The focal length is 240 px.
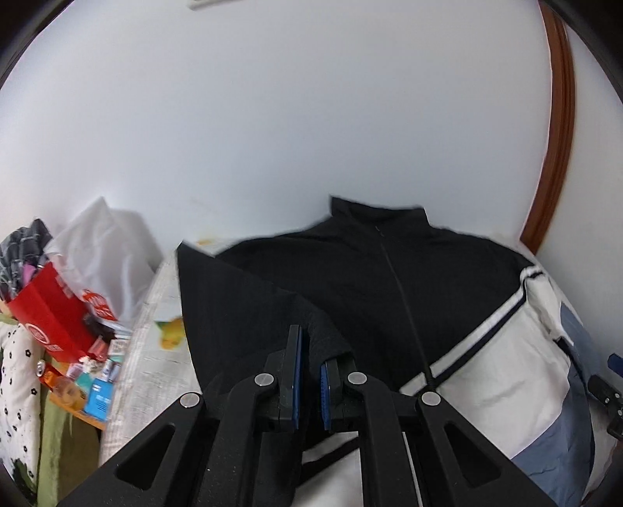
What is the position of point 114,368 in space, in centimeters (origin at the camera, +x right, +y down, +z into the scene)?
(-45.0, 23.0, 38.7)

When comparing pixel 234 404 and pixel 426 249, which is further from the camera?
pixel 426 249

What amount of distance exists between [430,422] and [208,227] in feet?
1.556

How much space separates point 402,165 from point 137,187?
51.6cm

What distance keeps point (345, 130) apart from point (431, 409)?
401 mm

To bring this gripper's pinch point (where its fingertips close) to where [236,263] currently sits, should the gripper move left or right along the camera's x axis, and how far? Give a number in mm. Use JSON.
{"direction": "left", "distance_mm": 107}

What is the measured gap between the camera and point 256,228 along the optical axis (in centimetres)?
45.5

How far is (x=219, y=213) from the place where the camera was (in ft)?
1.402

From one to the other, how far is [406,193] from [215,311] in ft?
1.328

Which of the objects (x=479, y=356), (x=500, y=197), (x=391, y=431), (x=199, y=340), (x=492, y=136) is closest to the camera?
(x=391, y=431)

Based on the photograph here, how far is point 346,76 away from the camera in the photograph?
0.933 feet

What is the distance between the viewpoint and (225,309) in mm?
198

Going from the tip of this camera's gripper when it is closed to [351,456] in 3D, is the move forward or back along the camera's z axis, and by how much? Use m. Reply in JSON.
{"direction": "forward", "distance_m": 0.038}

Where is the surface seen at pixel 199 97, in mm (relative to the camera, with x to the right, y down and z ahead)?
(-176, -280, 285)

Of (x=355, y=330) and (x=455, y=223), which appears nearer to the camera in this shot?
(x=355, y=330)

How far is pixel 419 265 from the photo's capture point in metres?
0.383

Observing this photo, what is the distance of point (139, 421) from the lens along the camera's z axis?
0.192 m

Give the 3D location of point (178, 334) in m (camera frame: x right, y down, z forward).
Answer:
(-0.180, 0.090, 0.291)

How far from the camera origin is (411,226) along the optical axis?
0.432 meters

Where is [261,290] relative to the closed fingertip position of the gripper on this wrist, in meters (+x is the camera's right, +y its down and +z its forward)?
(-0.040, -0.017, 0.078)

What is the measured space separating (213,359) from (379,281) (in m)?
0.268

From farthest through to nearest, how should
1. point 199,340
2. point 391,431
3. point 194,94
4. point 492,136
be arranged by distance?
point 492,136, point 194,94, point 199,340, point 391,431

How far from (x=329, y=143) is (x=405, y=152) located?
143 mm

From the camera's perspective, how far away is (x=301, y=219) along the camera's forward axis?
0.450 metres

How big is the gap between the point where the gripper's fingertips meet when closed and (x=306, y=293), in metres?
0.202

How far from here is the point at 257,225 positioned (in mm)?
452

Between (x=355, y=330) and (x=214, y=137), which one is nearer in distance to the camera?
(x=355, y=330)
